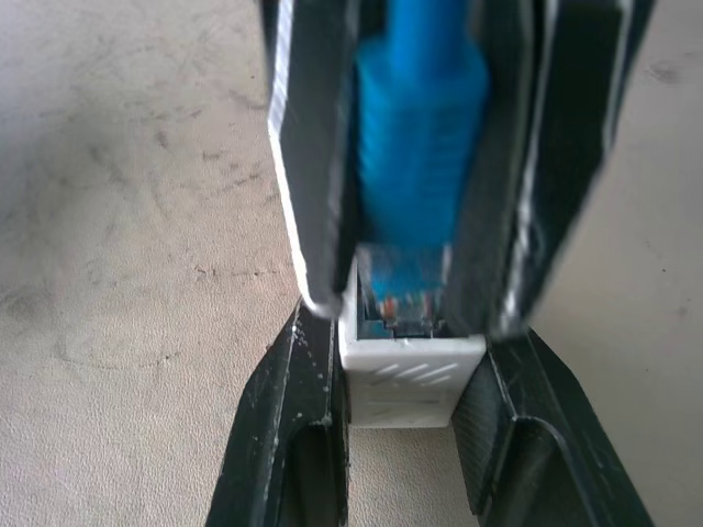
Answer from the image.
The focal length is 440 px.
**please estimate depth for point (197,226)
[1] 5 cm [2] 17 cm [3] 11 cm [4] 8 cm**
3

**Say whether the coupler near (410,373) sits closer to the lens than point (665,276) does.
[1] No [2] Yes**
2

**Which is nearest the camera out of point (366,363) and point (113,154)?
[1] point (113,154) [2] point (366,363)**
2

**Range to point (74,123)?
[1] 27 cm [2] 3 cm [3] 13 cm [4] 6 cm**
3

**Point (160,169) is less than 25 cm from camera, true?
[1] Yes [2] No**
1

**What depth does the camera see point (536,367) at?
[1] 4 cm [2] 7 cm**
2

